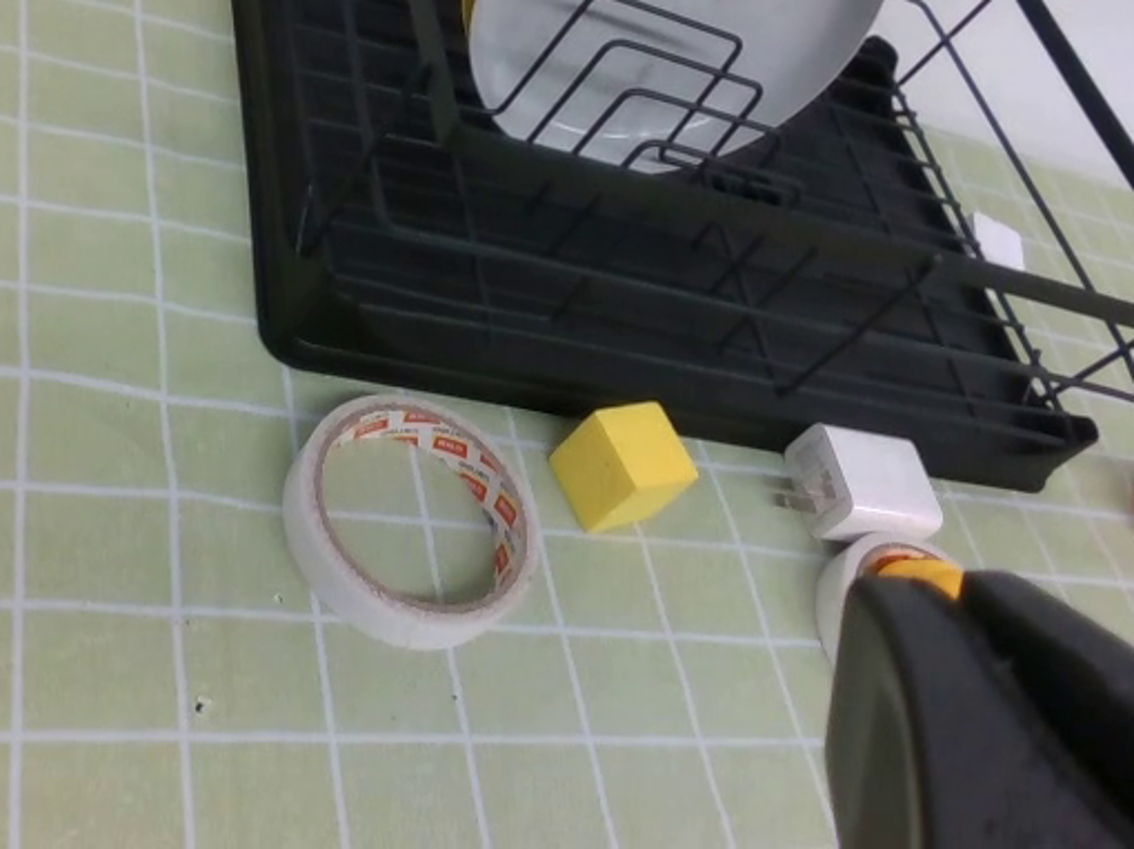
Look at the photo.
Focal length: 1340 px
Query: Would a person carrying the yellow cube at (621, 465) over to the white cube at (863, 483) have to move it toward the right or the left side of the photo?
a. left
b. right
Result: b.
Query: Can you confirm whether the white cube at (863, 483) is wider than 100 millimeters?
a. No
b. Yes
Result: a.
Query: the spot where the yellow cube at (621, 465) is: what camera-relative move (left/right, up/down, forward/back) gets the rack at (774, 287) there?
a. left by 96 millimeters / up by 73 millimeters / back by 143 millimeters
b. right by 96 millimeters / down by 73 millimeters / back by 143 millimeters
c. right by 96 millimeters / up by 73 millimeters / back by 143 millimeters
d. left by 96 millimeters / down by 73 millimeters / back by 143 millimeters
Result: d.
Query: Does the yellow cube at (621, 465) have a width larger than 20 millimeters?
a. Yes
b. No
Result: a.
